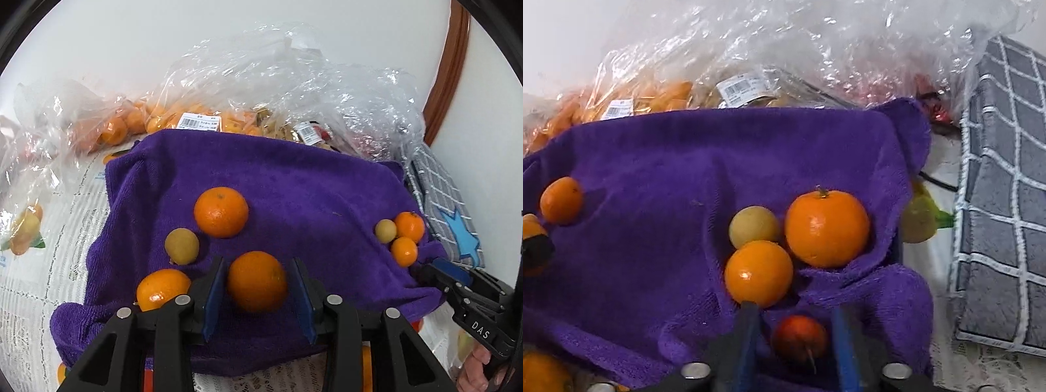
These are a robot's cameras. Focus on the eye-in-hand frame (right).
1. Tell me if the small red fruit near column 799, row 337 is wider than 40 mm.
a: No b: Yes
a: No
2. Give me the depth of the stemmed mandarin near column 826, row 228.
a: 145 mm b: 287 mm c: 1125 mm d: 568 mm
a: 145 mm
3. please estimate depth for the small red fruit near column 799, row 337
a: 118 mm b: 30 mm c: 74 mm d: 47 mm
a: 118 mm
